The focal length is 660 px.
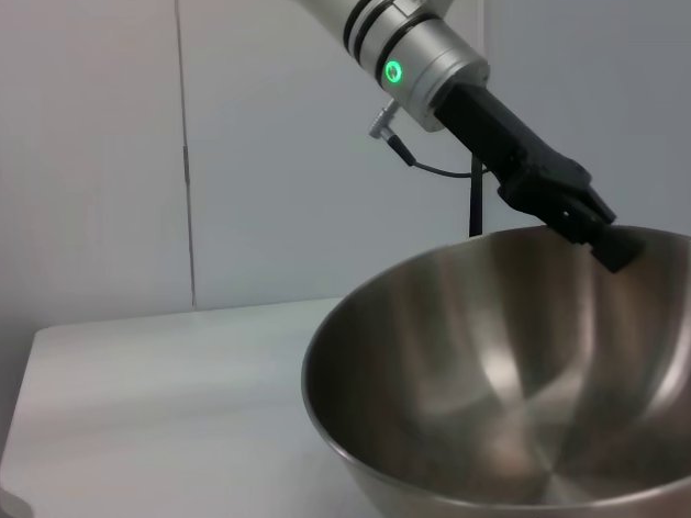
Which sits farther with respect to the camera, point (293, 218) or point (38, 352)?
point (293, 218)

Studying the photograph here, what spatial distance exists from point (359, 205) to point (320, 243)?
2.96 inches

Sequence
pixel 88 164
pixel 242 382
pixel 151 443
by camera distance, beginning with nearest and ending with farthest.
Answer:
pixel 151 443 → pixel 242 382 → pixel 88 164

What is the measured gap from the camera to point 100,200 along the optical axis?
2.597 feet

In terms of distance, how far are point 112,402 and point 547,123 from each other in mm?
602

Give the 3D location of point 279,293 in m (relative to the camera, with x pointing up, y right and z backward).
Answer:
(-0.047, -0.089, -0.896)

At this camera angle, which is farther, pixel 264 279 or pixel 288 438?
pixel 264 279

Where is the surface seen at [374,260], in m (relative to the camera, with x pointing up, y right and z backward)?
(-0.002, 0.040, -0.935)

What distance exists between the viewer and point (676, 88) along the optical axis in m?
0.704

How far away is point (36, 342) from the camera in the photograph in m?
0.734

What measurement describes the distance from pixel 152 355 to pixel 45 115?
0.984ft

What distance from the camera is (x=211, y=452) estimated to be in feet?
1.529

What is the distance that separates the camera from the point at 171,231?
2.720 feet

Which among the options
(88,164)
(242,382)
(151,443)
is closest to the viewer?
(151,443)

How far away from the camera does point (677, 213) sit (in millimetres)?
721

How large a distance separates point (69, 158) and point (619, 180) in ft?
2.076

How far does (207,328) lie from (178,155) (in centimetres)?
21.4

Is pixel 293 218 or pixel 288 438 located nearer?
pixel 288 438

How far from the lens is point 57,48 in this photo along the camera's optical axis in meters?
0.745

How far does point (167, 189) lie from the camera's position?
0.816m

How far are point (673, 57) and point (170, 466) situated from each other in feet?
2.073

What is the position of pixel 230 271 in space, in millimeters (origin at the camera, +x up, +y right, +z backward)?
(-16, -150, -865)

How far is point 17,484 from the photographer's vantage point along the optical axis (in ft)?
1.388
